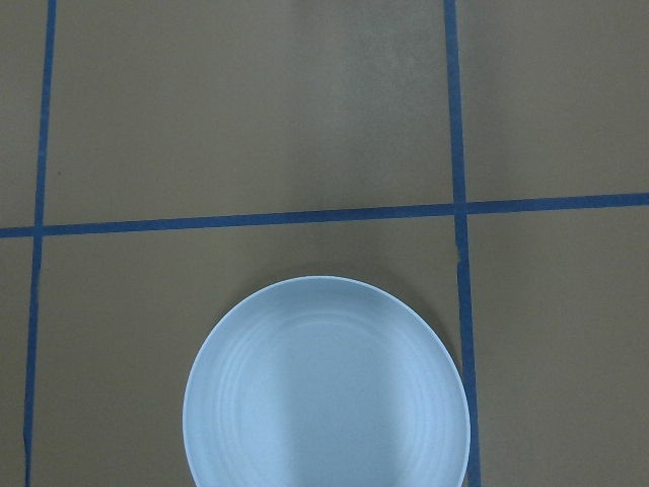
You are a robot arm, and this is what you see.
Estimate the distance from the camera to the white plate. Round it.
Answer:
16 inches
